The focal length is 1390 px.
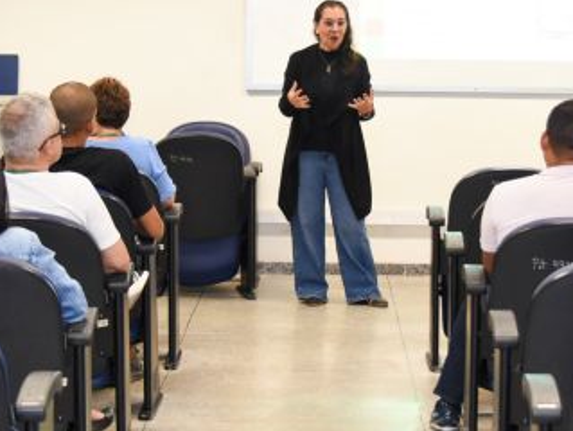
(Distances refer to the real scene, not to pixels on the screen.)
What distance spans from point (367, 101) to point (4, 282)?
3.72m

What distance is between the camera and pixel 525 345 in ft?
11.0

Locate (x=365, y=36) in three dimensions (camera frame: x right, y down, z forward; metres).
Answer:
(0.45, -1.02, 7.89)

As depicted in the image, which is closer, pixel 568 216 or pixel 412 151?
pixel 568 216

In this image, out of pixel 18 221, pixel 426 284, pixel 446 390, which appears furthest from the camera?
pixel 426 284

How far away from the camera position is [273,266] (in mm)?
8089

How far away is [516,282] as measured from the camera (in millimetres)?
3851

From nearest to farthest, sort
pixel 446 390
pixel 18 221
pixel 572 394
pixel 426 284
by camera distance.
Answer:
pixel 572 394 → pixel 18 221 → pixel 446 390 → pixel 426 284

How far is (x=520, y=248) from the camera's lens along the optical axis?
380cm

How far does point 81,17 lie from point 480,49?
2282mm

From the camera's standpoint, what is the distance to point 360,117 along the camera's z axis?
6794 millimetres

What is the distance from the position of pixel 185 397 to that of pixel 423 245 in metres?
3.04

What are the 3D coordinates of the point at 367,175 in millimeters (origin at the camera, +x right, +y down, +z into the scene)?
(402, -201, 6912)

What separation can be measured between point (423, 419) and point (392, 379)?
1.81 feet

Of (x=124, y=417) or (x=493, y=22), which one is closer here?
(x=124, y=417)

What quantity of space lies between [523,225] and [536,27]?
14.1 feet

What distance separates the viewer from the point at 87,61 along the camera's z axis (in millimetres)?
7947

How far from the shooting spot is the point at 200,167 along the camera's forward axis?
6.59 meters

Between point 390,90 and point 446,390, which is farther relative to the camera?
point 390,90

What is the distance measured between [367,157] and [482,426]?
9.09 feet

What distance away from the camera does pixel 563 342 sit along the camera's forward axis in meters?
3.28

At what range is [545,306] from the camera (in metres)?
3.24

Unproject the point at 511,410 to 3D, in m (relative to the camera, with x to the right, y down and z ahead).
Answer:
(0.57, 0.49, 3.51)
